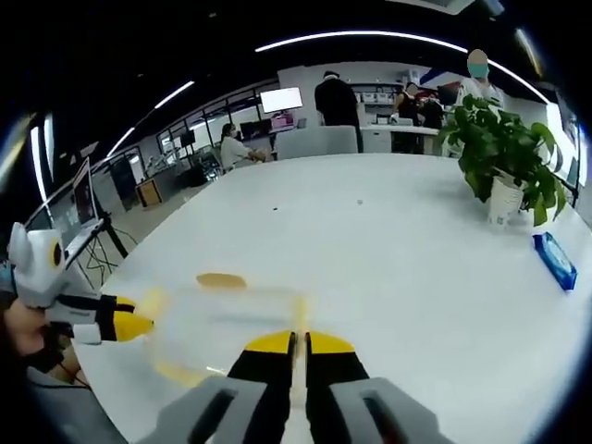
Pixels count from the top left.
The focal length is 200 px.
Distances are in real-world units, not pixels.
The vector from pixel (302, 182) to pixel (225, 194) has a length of 29.9 centimeters.
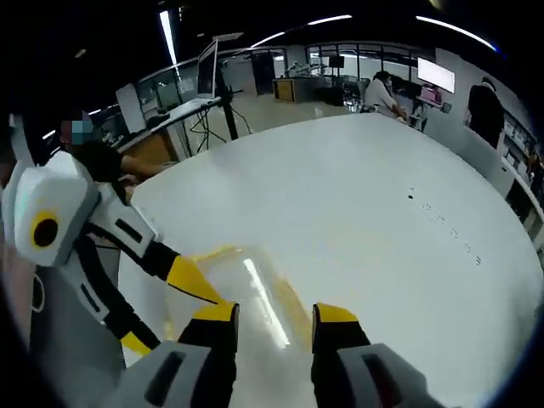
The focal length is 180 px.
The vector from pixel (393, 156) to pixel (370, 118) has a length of 41.7 centimeters.
